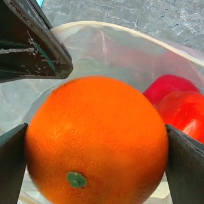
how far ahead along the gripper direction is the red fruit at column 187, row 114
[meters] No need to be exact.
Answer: Still 0.05 m.
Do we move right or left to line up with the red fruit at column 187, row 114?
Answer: Should be right.
